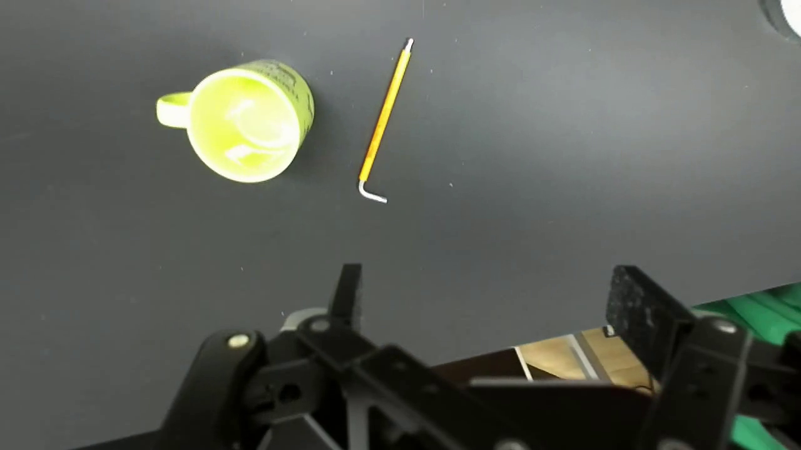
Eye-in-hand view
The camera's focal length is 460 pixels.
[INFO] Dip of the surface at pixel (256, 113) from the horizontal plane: 4°
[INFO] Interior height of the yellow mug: 3.5 inches
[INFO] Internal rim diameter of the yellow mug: 3.1 inches
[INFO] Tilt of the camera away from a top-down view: 26°
